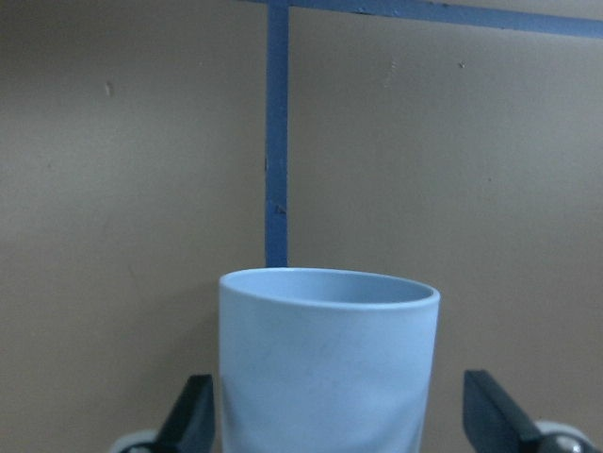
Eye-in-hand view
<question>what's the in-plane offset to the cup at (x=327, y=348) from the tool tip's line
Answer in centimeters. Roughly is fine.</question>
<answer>Left 0 centimeters; up 2 centimeters.</answer>
